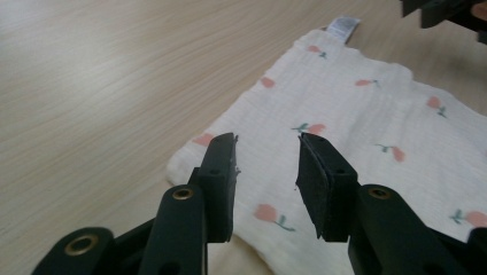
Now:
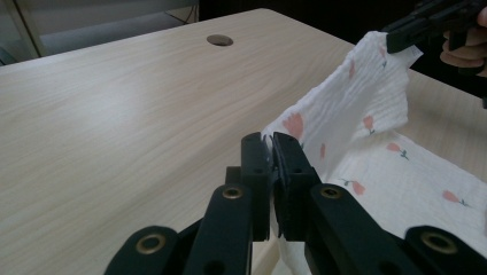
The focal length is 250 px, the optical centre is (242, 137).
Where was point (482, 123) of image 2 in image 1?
[475, 57]
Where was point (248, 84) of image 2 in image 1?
[224, 17]
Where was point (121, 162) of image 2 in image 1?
[78, 95]
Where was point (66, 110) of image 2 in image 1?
[12, 42]
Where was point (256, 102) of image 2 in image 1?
[232, 35]
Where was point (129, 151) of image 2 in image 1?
[88, 85]
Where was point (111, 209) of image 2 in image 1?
[68, 141]
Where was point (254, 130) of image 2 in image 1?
[228, 62]
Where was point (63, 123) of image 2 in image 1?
[10, 55]
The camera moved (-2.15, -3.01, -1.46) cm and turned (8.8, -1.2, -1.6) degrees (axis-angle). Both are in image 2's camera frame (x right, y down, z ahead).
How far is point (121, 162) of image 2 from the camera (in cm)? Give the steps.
Match in image 1: (78, 95)
Lens distortion: small
With the camera's turn undone = (78, 95) rotated by (-8.8, 1.2, 1.6) degrees = (88, 130)
Parallax in x = 88 - 121 = -33 px
Pixels from centre = 88 - 242 = -154 px
Depth = (focal length × move right - pixels from centre × move ahead) / parallax = (250 × (-2.15) - (-154) × (-1.46)) / (-33) = (-537.5 - 224.84) / (-33) = -762.34 / (-33) = 23.1 cm
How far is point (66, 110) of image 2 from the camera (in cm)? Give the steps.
Match in image 1: (12, 42)
Lens distortion: small
With the camera's turn undone = (12, 42) rotated by (-8.8, 1.2, 1.6) degrees = (34, 79)
Parallax in x = 34 - 66 = -32 px
Pixels from centre = 34 - 242 = -208 px
Depth = (focal length × move right - pixels from centre × move ahead) / parallax = (250 × (-2.15) - (-208) × (-1.46)) / (-32) = (-537.5 - 303.68) / (-32) = -841.18 / (-32) = 26.3 cm
